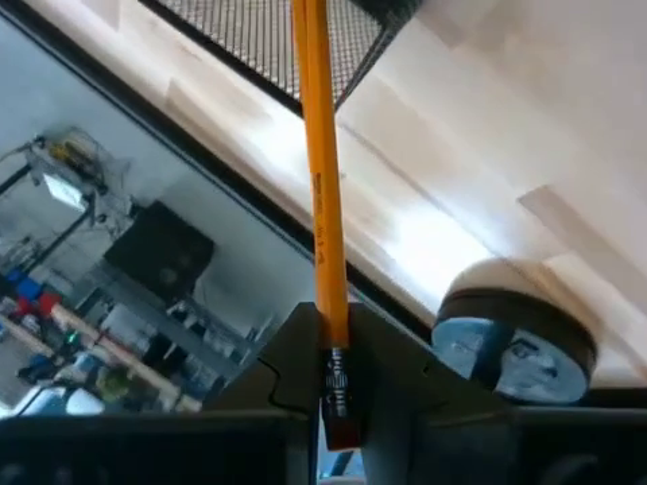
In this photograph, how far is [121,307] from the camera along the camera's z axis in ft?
9.391

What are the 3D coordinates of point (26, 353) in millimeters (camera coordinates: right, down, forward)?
(-2165, 810, 2999)

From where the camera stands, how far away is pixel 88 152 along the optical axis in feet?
8.534

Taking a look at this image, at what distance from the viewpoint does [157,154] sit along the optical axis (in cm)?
225.8

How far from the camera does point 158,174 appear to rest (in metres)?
2.397

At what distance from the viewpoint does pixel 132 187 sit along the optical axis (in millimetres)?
2664

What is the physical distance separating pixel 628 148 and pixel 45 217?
13.325 ft

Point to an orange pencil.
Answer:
(320,175)

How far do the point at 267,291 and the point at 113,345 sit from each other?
99.2 centimetres

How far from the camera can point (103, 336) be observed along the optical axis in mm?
2525

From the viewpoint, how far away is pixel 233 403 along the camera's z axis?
59 millimetres

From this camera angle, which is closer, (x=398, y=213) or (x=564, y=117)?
(x=564, y=117)

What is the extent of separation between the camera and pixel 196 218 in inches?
101.16

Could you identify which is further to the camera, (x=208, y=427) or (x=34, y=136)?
(x=34, y=136)

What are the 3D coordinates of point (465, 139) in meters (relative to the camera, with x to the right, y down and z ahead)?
(0.085, -0.062, 0.269)

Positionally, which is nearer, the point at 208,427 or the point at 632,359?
the point at 208,427

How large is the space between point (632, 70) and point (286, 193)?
0.265 meters

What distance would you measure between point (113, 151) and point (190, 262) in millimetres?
779
